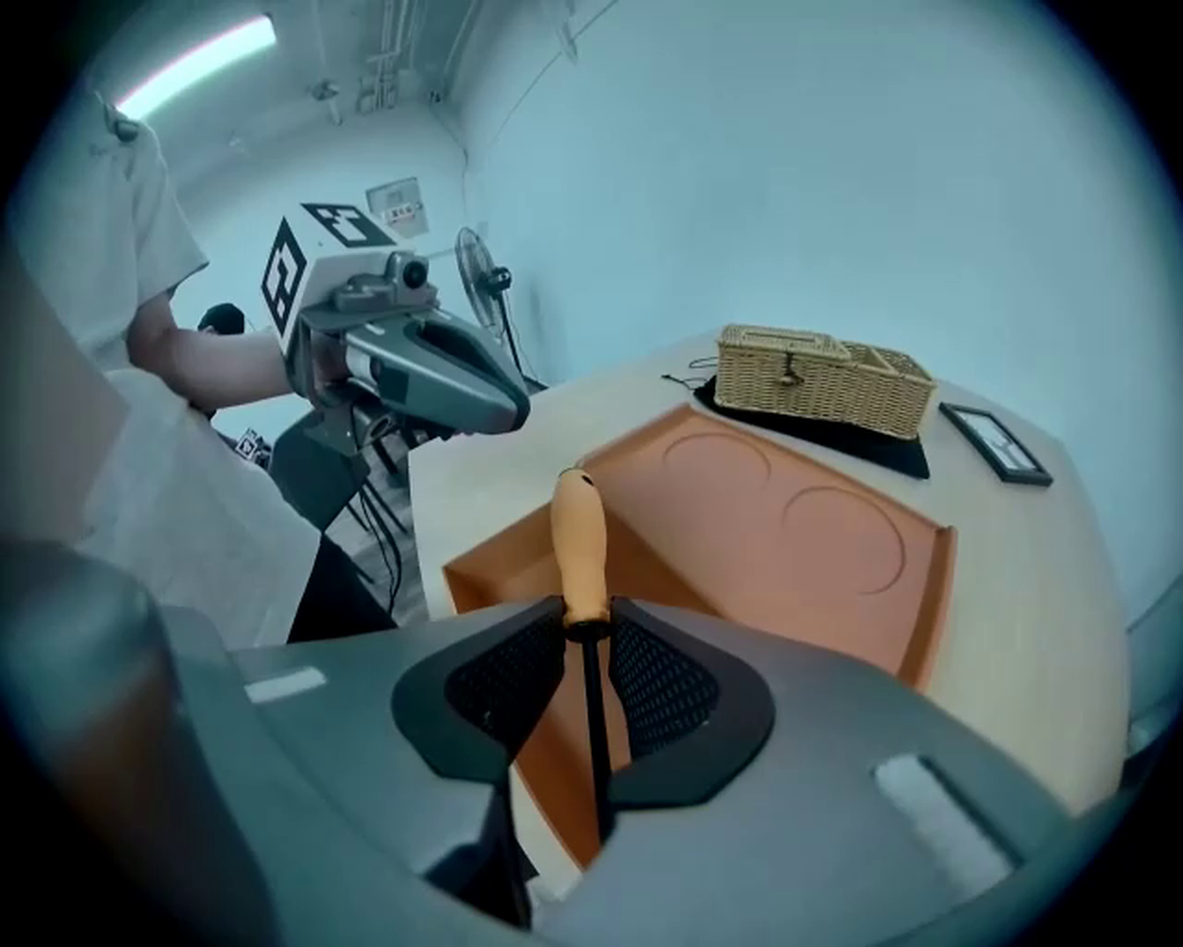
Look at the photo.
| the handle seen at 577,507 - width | 0.023 meters. |
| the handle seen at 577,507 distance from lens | 0.134 meters. |
